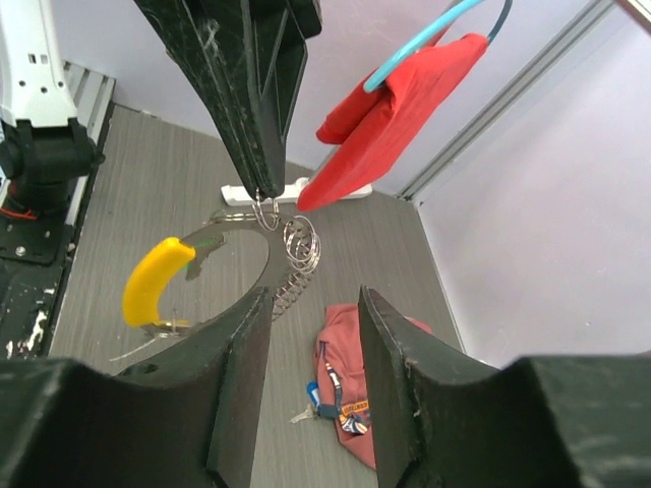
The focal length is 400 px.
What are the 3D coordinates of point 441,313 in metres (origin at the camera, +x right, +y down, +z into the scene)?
(0.257, 0.137, 0.841)

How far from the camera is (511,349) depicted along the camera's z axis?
0.745m

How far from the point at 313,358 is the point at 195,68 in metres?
0.526

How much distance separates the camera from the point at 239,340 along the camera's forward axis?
0.094 metres

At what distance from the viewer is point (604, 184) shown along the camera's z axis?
25.91 inches

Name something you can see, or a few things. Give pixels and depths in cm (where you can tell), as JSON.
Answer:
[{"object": "blue-tagged key", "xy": [315, 397], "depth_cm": 57.4}, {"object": "keyring", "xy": [298, 247]}]

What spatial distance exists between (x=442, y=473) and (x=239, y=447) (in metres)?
0.050

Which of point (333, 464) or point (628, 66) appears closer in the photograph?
point (333, 464)

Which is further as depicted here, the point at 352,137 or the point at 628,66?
the point at 628,66

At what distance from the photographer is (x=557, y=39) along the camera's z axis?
753mm

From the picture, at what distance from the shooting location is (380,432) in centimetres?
9.4

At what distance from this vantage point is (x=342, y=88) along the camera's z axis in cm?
79.6

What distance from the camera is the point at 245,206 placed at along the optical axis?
2.344ft

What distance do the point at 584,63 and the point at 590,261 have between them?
0.368 metres

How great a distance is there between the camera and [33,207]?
1.629ft

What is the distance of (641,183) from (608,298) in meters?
0.185

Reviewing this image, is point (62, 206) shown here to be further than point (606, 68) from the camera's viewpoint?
No

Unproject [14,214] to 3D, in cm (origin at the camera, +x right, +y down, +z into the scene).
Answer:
(-38.2, -4.3, 49.4)
